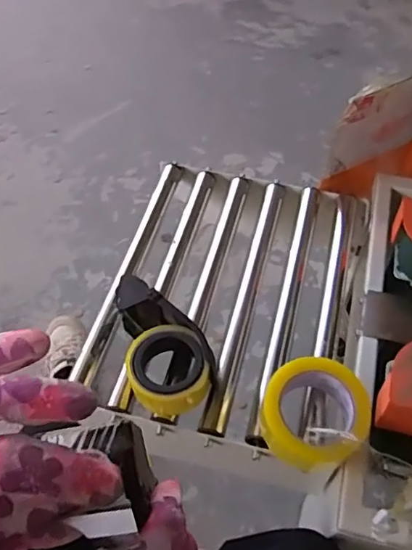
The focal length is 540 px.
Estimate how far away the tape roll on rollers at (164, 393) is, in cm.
61.2
